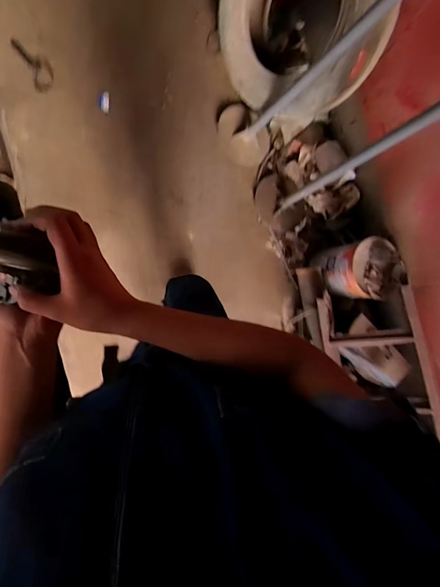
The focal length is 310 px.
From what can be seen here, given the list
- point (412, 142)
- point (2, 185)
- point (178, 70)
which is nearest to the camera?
point (412, 142)

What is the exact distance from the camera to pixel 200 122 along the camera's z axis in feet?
4.63

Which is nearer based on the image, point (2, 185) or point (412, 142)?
point (412, 142)

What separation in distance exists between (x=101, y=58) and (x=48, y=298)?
1.47 metres

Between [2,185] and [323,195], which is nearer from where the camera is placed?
[323,195]

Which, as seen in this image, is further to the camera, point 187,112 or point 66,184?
point 187,112

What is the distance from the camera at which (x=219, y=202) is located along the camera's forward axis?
142.7 centimetres

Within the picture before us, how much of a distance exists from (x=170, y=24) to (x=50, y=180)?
0.86 m

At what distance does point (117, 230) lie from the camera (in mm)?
1363

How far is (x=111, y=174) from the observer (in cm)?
133.3

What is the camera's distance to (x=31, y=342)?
331 millimetres

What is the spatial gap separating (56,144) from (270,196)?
0.93 meters

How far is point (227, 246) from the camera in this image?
4.658 ft

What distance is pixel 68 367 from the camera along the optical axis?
4.397 feet

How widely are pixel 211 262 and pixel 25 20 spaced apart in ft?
4.01

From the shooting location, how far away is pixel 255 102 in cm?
131.6

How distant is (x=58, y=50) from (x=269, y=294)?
137.1cm

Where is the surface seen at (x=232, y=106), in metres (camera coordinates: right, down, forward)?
(0.055, -0.845, 1.417)

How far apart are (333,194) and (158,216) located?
2.697 feet

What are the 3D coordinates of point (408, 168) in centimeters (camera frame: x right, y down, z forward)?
(76.6, -50.6, 127.4)

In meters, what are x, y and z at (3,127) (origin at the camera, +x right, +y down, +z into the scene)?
(-0.894, -0.687, 1.297)

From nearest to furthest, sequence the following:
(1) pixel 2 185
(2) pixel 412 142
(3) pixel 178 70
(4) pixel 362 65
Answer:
(4) pixel 362 65 → (2) pixel 412 142 → (3) pixel 178 70 → (1) pixel 2 185

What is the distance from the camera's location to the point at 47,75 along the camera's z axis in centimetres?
129.2
